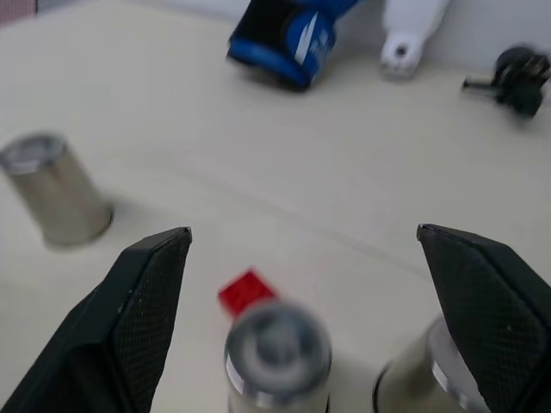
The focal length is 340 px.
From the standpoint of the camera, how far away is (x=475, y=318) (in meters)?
0.075

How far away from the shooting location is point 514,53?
44.4 centimetres

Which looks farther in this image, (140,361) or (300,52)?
(300,52)

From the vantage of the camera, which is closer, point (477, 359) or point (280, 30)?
point (477, 359)

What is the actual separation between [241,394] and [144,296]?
3.97 inches

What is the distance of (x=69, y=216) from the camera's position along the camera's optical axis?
10.42 inches

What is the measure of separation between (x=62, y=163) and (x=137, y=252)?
8.45 inches

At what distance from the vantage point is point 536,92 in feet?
1.300

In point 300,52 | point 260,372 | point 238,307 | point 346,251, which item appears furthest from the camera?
point 300,52

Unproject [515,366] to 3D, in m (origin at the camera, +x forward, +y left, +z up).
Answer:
(0.064, -0.046, -0.031)

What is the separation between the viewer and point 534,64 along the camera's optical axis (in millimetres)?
415

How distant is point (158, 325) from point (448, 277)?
0.238 feet

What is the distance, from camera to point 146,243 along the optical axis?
8.2cm

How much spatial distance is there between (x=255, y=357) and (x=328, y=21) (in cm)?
46.1

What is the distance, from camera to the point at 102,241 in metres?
0.287

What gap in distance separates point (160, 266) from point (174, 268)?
1.1cm

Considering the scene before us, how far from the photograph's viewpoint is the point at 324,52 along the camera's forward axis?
47.0cm

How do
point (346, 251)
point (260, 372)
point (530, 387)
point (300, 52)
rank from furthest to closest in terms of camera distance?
point (300, 52), point (346, 251), point (260, 372), point (530, 387)

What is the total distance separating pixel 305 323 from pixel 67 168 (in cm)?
20.8

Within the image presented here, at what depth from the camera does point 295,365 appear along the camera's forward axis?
149mm

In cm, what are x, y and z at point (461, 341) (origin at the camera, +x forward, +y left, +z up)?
(8.1, -4.6, -3.3)

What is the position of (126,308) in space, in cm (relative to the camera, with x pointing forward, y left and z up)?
(6.2, 2.6, -1.9)
